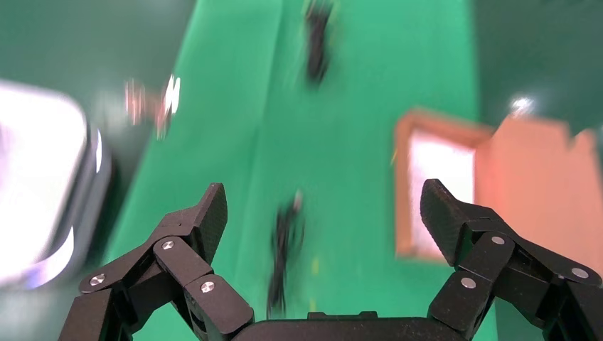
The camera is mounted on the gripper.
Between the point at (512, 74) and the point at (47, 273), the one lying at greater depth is the point at (512, 74).
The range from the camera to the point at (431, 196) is 14.0 centimeters.
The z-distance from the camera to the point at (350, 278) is 45.2 centimeters.
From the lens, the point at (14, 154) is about 36.0 centimeters away.
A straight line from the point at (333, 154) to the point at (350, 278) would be 19.2 centimeters long.
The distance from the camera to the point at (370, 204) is 49.8 centimeters.
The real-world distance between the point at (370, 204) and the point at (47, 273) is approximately 42.5 centimeters.
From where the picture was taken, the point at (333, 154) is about 50.1 centimeters away.
